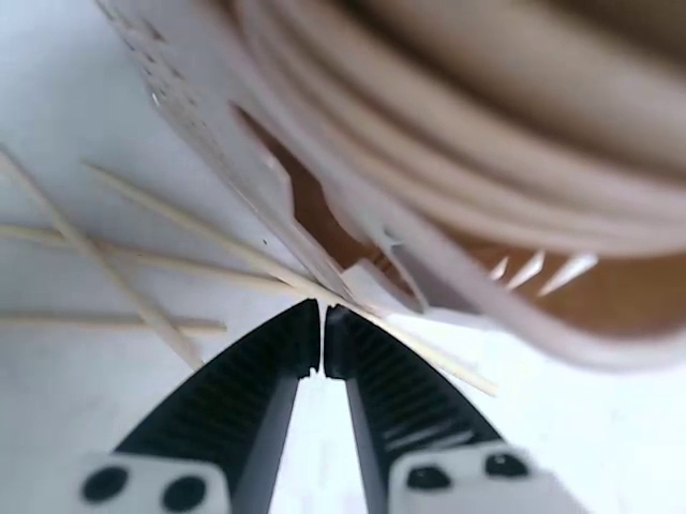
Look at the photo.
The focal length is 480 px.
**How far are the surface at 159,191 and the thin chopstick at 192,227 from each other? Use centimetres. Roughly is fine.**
About 2 cm apart.

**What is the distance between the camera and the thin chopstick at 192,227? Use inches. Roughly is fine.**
Around 8 in.

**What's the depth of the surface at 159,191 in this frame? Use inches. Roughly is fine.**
Around 8 in.

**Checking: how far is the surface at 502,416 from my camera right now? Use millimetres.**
Maybe 202 mm.

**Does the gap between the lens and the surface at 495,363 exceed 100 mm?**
yes

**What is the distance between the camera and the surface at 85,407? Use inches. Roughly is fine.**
I'd say 7 in.

